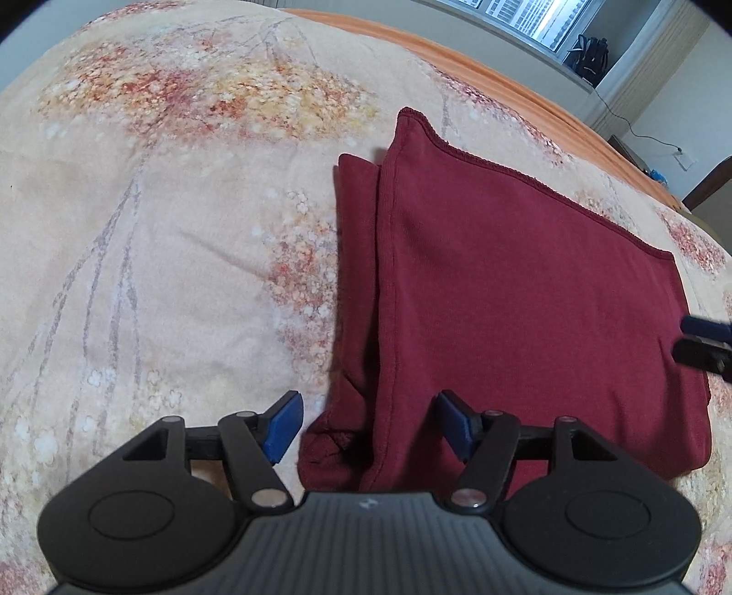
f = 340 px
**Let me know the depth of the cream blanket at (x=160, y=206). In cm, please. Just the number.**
15

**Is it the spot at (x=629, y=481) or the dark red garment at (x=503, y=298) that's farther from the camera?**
dark red garment at (x=503, y=298)

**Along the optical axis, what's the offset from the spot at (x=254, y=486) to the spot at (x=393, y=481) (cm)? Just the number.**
7

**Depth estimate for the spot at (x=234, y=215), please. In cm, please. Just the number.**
16

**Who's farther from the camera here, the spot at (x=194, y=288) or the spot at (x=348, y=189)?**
spot at (x=348, y=189)

